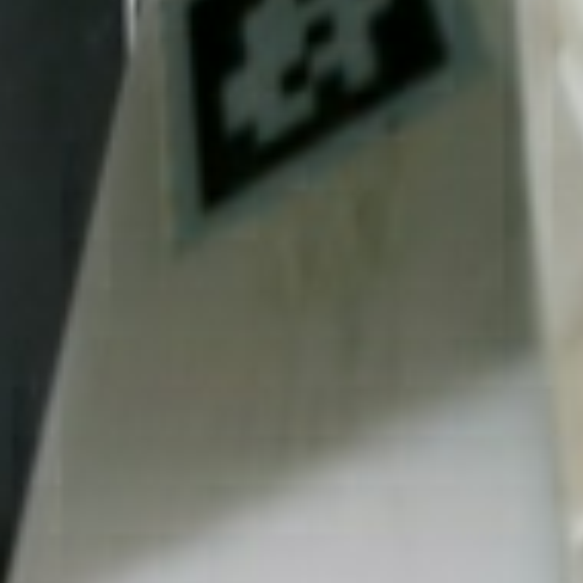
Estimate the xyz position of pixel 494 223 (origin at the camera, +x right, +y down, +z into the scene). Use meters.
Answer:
(0.013, -0.003, 0.066)

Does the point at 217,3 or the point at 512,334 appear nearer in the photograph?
the point at 512,334

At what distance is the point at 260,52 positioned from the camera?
3.33 inches

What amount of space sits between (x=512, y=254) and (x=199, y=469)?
0.071 ft

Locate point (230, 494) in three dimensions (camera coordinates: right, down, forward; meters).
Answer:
(-0.004, 0.007, 0.063)

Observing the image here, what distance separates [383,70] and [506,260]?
0.055ft

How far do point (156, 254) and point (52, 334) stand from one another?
109mm

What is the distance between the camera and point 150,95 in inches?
3.47

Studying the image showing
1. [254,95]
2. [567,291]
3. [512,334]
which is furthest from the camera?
[567,291]

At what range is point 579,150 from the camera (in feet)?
0.540

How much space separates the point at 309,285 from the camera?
7.0cm

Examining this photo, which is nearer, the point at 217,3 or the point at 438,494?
the point at 438,494

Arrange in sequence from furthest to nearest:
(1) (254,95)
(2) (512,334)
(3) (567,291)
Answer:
(3) (567,291) > (1) (254,95) > (2) (512,334)

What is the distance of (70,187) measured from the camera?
169 mm

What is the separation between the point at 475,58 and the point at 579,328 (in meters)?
0.107

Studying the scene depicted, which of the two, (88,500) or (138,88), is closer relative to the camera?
(88,500)

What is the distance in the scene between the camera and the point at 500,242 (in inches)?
2.57

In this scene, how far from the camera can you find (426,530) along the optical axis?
0.211 ft

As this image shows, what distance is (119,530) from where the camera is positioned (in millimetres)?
65

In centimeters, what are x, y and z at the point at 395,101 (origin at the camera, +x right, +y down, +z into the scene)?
(0.8, -0.8, 7.5)

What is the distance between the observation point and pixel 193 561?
6.3cm
